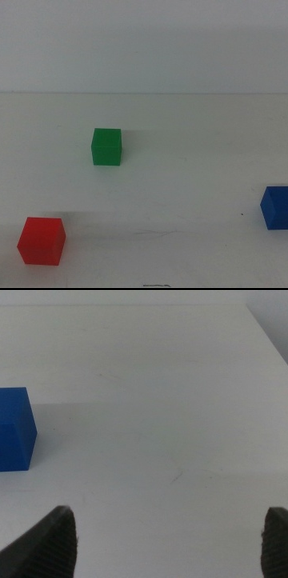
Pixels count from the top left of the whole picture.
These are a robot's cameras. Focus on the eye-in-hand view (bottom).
(1) Okay, how far behind the spot at <97, 463> does the spot at <1, 326> sit? Use inches. Use a full sentence.
Solution: The front-to-back separation from the spot at <97, 463> back to the spot at <1, 326> is 8.4 in.
(2) distance from camera to the spot at <145, 368>? Use inches. Use a full sentence.
Solution: The range from the camera to the spot at <145, 368> is 17.4 in.
(3) How far into the scene is the spot at <131, 374>, counting from the camera? Use inches. Use a full sentence.
Solution: Relative to the camera, the spot at <131, 374> sits at a depth of 17.0 in.
(4) Now determine: the spot at <39, 533> or the spot at <129, 404>, which is farther from the camera? Use a full sentence.
Solution: Seen from the camera, of the spot at <39, 533> and the spot at <129, 404> the further one is the spot at <129, 404>.
(5) What's the range from the camera to the spot at <101, 352>? Use inches. Use a full sentence.
Solution: The camera sees the spot at <101, 352> at a depth of 18.6 in.
(6) how far apart the spot at <1, 326> and the spot at <101, 352>
Use inches. Use a full sentence.
Solution: The spot at <1, 326> and the spot at <101, 352> are 6.6 in apart.
